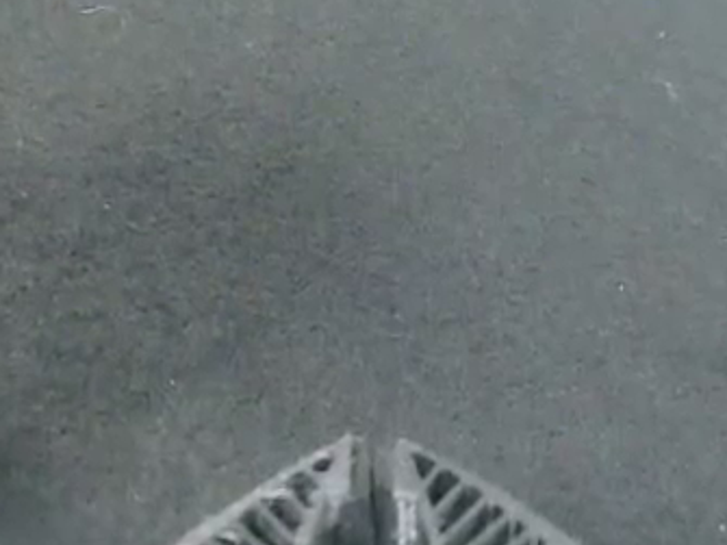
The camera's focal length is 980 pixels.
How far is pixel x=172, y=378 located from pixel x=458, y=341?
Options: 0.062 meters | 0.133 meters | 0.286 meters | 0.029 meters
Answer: 0.062 meters
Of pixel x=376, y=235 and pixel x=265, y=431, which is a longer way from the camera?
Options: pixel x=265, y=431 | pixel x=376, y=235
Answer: pixel x=376, y=235
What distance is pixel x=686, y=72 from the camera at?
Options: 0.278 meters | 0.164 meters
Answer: 0.278 meters
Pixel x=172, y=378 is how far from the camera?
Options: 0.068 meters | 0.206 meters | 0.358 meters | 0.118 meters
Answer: 0.206 meters
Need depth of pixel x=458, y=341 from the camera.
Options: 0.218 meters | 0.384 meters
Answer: 0.218 meters
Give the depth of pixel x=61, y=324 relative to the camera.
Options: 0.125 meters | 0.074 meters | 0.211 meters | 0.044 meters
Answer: 0.211 meters
